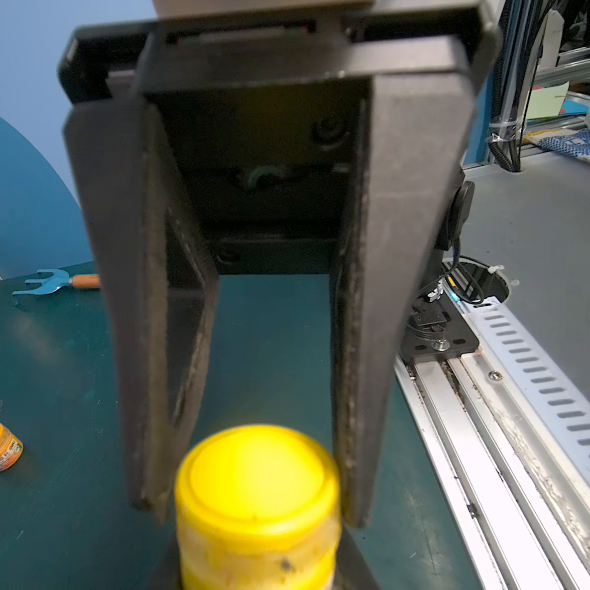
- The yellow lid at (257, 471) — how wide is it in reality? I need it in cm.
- 3.3 cm
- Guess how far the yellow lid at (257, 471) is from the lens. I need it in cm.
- 7.0 cm
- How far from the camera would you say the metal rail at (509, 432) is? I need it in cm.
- 26.2 cm
